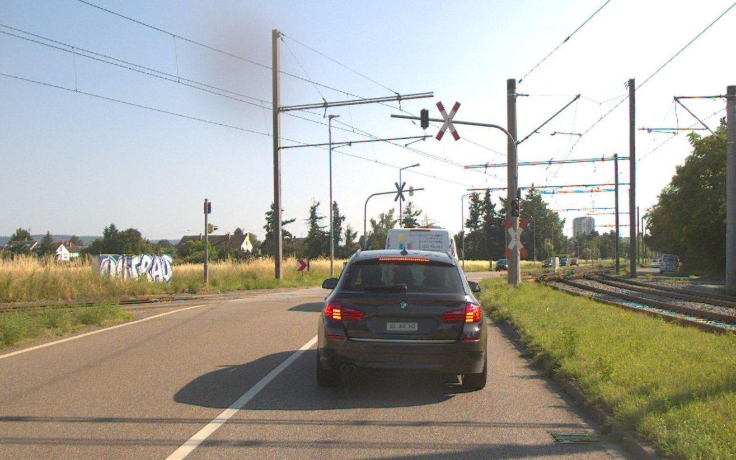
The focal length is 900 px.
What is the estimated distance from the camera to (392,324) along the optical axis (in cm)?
902

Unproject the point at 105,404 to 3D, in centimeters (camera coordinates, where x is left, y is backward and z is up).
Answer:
(250, -870, -158)

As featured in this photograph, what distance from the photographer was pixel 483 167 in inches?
2436

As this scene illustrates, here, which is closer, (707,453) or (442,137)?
(707,453)

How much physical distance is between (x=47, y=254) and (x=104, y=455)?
23.6m

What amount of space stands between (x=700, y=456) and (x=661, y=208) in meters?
64.3

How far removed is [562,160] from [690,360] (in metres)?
52.1

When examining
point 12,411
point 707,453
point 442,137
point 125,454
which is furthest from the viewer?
point 442,137

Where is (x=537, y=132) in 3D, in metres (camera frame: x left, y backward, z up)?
(-6.31, -33.46, 3.44)

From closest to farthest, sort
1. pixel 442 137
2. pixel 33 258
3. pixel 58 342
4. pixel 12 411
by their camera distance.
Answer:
pixel 12 411 < pixel 58 342 < pixel 33 258 < pixel 442 137

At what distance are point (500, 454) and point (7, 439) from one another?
12.6 ft

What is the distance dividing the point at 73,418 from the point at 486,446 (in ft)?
12.0

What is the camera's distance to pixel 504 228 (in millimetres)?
30023

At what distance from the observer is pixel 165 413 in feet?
27.2

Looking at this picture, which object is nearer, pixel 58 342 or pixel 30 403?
pixel 30 403

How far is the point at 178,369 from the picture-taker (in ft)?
36.3

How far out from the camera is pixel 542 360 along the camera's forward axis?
39.1 ft

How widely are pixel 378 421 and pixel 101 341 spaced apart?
24.9ft

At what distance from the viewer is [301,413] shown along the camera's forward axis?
8.35 metres

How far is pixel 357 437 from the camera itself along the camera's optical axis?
734 centimetres

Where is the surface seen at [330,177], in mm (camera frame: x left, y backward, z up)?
(2042, -50053, 2772)

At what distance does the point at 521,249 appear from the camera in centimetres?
2988

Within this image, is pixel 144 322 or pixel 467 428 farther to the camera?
pixel 144 322
